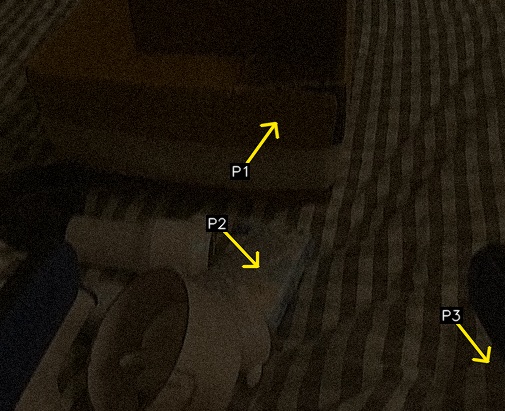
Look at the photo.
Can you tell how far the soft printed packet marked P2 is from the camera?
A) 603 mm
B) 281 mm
B
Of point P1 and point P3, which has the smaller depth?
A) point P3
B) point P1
A
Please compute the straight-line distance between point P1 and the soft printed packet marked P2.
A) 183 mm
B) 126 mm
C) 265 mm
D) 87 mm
D
